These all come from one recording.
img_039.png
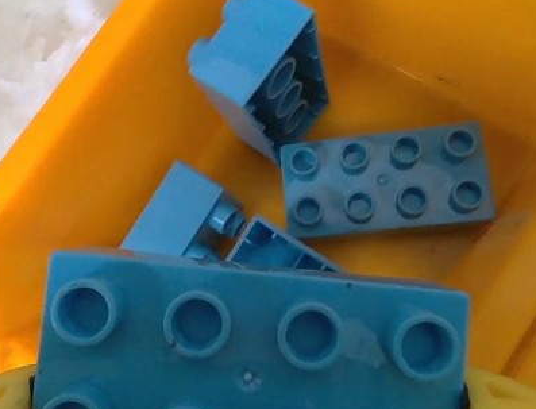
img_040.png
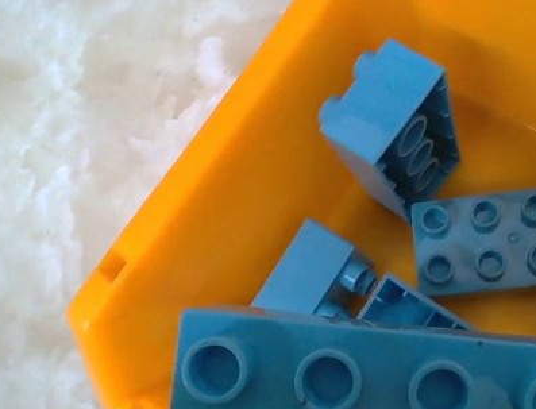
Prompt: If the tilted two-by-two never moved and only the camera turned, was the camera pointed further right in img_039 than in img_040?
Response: Yes

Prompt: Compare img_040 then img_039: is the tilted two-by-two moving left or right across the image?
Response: Left

